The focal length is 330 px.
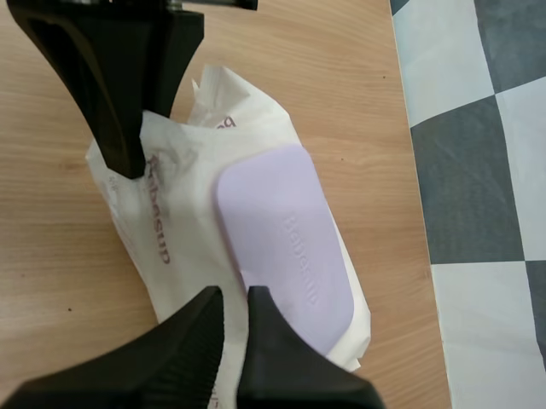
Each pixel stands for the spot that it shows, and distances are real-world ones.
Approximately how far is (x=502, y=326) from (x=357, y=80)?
0.881 feet

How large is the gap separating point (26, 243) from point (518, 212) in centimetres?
36.3

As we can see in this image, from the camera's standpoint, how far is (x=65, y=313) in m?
0.185

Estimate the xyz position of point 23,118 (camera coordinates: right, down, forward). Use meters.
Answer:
(-0.147, -0.052, 0.191)

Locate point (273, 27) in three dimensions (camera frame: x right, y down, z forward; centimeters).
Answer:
(-0.1, -16.3, 29.6)

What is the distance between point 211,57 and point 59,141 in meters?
0.128

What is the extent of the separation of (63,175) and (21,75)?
0.208 feet

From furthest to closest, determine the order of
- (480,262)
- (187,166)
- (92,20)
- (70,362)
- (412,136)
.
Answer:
(412,136) → (480,262) → (70,362) → (187,166) → (92,20)

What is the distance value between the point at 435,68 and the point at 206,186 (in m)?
0.321

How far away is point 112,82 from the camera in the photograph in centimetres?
11.9

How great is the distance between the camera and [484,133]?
30.7 cm

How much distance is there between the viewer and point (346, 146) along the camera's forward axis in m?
0.316

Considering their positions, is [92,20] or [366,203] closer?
[92,20]

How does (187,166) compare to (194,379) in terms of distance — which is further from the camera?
(187,166)

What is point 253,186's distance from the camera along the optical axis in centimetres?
14.5

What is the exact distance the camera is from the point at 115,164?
0.156m

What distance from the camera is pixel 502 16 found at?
11.54 inches

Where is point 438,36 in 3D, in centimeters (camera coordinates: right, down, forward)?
(17.2, -18.1, 34.5)

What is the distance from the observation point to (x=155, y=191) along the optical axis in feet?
0.487

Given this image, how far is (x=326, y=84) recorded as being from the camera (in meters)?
0.316

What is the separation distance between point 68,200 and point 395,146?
30.2 centimetres

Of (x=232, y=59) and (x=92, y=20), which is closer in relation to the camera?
(x=92, y=20)

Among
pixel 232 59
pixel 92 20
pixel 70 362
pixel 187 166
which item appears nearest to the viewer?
pixel 92 20
